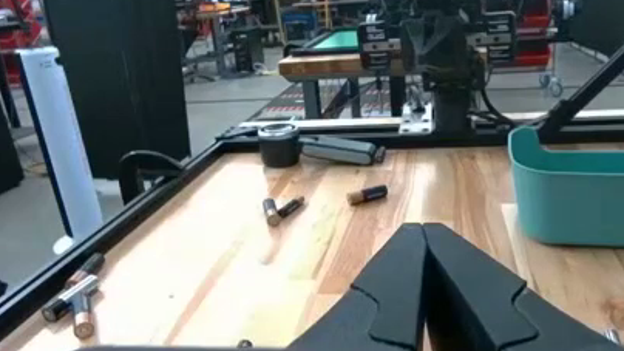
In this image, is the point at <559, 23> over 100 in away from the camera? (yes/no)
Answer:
no
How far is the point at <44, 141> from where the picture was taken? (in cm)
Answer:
It's roughly 239.6 cm from the lens.
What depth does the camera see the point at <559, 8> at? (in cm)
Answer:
152.9 cm from the camera.
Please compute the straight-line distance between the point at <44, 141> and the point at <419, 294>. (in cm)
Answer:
Just about 261.9 cm.
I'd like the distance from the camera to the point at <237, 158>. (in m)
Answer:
The camera is 0.801 m from the point at <237, 158>.
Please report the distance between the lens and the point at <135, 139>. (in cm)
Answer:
The point at <135, 139> sits about 317.9 cm away.
